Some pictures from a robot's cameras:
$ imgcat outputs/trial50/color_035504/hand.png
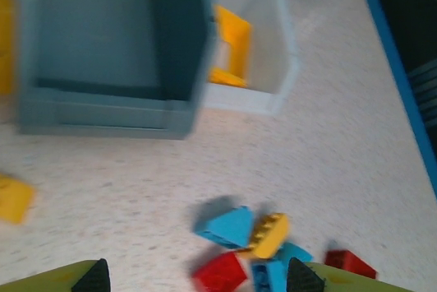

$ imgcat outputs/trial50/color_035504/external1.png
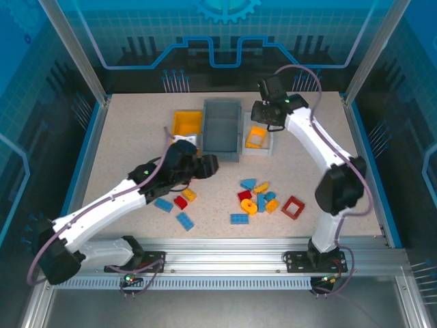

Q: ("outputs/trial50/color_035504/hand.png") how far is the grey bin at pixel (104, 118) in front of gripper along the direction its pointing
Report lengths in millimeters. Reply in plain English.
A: 187 millimetres in the pointing direction.
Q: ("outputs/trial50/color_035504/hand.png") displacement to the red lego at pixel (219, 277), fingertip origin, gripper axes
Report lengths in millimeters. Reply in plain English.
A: 20 millimetres right, 168 millimetres down and 155 millimetres forward in the hand's frame.
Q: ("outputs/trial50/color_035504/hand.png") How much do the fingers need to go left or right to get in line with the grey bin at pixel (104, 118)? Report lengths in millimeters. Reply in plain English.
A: Should be 81 millimetres left.
